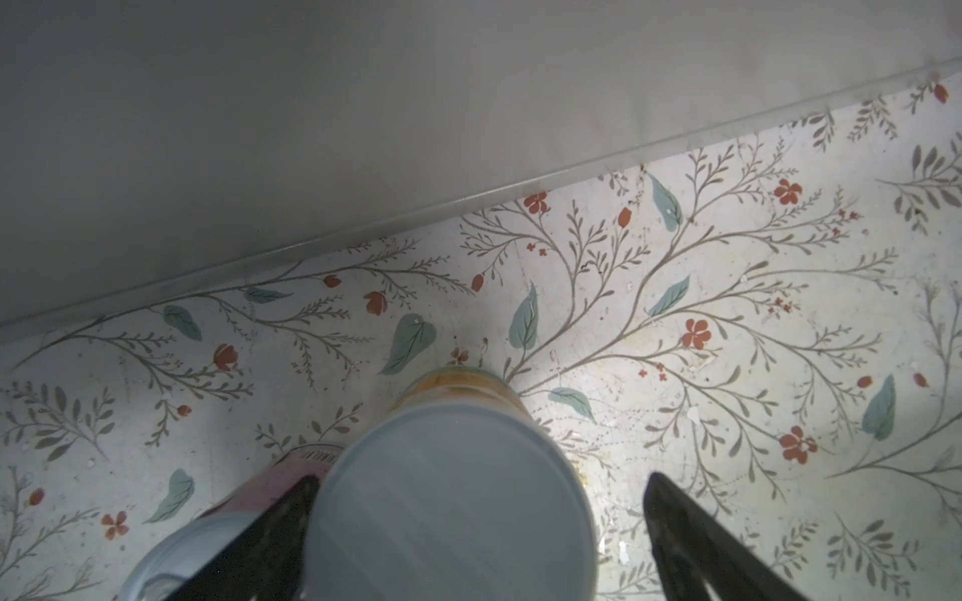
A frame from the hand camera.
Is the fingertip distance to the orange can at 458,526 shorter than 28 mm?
yes
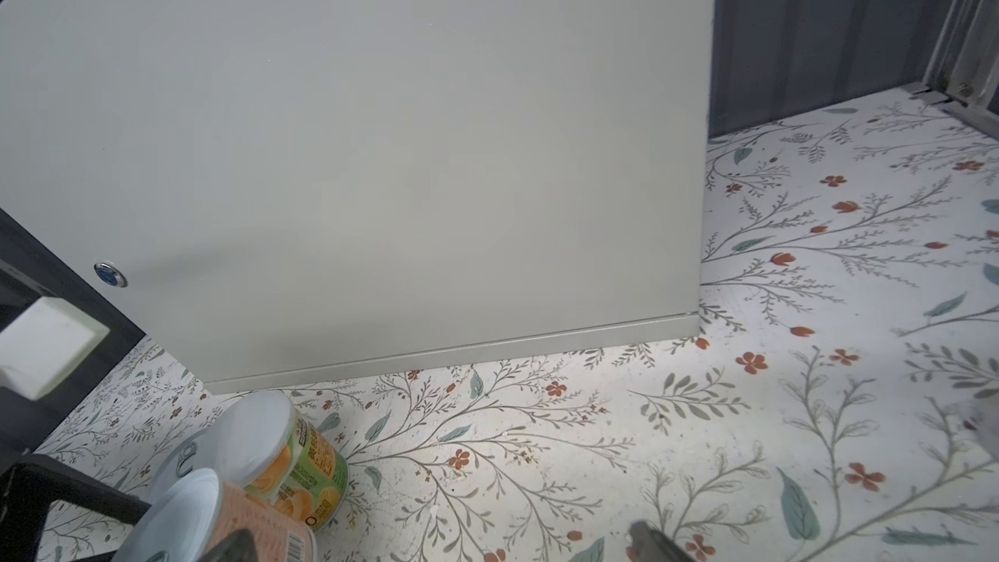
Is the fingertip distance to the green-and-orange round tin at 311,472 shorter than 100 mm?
no
